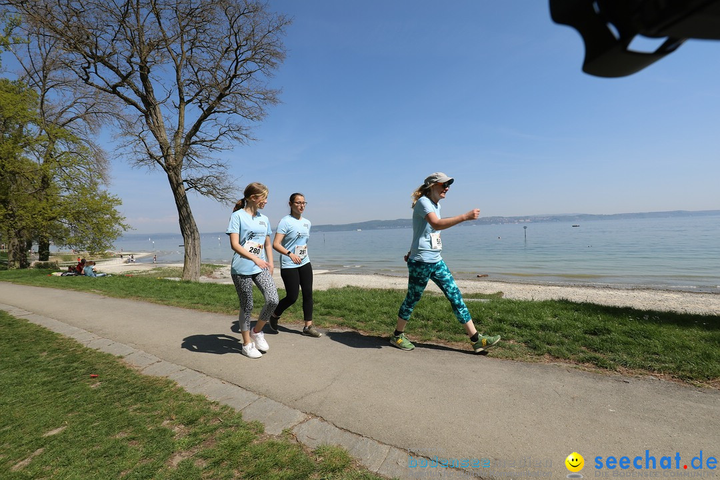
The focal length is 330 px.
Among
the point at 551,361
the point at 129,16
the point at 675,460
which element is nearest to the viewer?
the point at 675,460

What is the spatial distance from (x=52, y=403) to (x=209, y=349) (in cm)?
169

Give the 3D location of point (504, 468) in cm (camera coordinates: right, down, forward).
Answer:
(93, 147, 214)

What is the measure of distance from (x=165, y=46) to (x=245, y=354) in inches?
544

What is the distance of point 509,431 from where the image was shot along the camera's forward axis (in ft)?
8.16

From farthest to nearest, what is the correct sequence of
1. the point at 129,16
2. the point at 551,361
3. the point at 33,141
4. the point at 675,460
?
the point at 33,141, the point at 129,16, the point at 551,361, the point at 675,460

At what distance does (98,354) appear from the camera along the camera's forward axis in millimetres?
4461

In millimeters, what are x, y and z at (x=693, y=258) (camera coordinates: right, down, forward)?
(25065, 1377, 25000)

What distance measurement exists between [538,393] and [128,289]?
11196mm

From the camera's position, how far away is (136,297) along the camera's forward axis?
8703mm

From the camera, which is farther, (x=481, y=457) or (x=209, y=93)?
(x=209, y=93)

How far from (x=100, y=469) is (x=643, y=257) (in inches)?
1398

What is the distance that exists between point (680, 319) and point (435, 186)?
4.66 metres

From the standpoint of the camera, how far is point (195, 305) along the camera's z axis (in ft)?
24.1

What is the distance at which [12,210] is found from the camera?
1706cm

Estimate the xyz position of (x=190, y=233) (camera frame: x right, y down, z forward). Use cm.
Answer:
(-728, -27, 1428)

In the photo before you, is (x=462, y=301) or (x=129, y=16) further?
(x=129, y=16)

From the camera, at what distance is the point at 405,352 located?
4.20 m

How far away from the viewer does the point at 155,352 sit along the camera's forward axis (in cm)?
454

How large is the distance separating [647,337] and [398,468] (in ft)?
12.5

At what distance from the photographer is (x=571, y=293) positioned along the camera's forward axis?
1391 cm

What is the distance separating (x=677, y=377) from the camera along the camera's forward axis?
3.21 m

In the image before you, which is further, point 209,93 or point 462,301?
point 209,93
